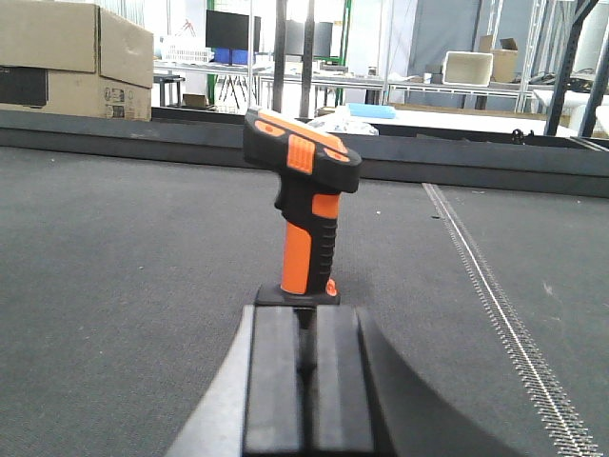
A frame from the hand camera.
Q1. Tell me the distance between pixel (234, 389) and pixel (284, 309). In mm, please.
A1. 29 mm

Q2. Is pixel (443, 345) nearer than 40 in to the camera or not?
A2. yep

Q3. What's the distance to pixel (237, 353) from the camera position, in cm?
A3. 9.8 cm

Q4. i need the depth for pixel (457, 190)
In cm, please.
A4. 88.2 cm

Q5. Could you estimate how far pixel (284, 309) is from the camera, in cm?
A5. 11.5 cm

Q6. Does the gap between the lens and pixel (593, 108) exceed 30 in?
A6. yep

